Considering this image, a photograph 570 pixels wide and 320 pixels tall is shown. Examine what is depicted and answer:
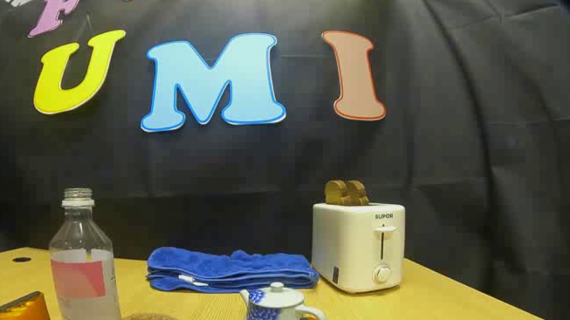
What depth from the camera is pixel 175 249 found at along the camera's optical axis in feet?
1.89

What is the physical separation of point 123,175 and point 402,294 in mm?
707

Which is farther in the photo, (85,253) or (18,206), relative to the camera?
(18,206)

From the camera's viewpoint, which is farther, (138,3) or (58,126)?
(138,3)

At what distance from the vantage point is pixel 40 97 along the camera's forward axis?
1.964 feet

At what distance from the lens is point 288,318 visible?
0.895 feet

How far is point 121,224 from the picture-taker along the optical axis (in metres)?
0.62

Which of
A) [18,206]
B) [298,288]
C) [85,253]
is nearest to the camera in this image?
[85,253]

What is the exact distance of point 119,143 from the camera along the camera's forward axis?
25.30 inches

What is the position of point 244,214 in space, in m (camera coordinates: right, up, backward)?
(-0.098, -0.154, -0.678)

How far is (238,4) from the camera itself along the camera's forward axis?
78.0 cm

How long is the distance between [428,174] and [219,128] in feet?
1.91

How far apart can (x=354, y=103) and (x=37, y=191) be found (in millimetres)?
955

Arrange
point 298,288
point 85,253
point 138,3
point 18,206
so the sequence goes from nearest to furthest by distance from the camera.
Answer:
point 85,253
point 298,288
point 18,206
point 138,3

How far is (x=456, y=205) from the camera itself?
660mm

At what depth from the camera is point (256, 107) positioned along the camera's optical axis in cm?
70.6

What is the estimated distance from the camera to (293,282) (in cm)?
49.7

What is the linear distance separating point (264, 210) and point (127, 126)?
0.44m

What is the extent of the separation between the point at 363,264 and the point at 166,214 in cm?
48.4

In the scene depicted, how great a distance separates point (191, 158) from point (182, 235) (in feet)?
0.74

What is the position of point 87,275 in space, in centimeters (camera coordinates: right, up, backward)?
(-17.9, -11.6, -19.0)

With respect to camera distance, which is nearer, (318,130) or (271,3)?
(318,130)

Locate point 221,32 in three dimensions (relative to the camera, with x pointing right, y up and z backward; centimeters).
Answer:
(-16.3, 43.6, -74.4)
